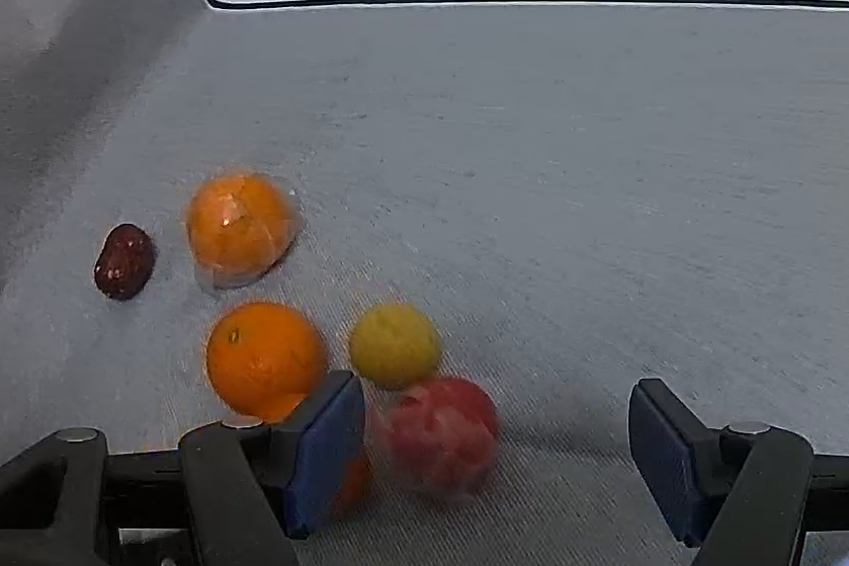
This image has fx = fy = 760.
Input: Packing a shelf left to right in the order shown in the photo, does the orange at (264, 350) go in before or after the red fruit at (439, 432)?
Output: before
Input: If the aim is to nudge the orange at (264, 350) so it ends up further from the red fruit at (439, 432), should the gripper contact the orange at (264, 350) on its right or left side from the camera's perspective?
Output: right
